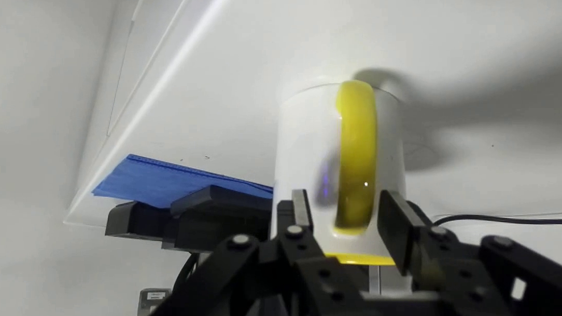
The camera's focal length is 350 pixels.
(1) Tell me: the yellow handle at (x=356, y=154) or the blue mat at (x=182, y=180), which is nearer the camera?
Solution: yellow handle
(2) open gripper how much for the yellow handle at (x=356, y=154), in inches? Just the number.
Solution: 0.7
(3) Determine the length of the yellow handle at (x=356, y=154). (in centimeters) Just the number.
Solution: 7.6
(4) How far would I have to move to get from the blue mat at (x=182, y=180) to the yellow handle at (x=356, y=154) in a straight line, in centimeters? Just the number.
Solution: 31.4
